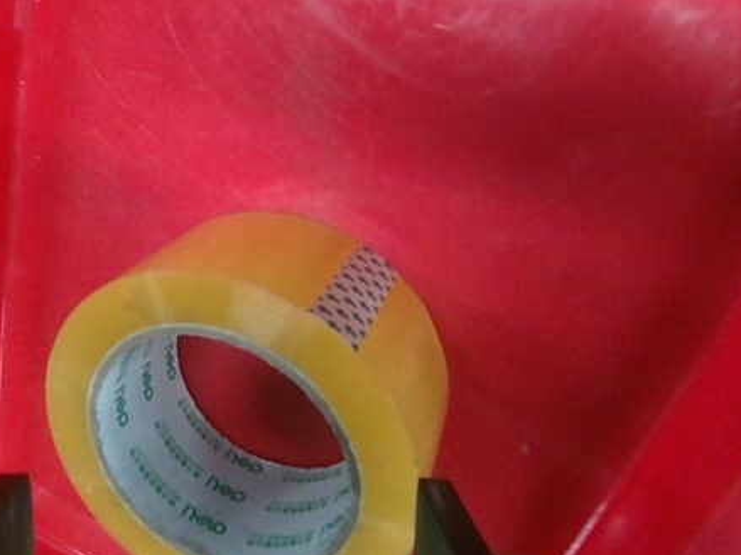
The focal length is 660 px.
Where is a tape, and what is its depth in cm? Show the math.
Position in the image: (397, 355)
Edge pixels: (49, 359), (432, 455)
Apparent size = √((432 - 49)² + (455 - 359)²) = 395 px
Actual size ≈ 10.8 cm
Distance from the camera = focal length × actual size / apparent size = 660 × 10.8 / 395 = 18.0 cm
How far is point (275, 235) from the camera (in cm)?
18.3
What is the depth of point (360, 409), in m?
0.154
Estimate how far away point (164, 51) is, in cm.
19.2
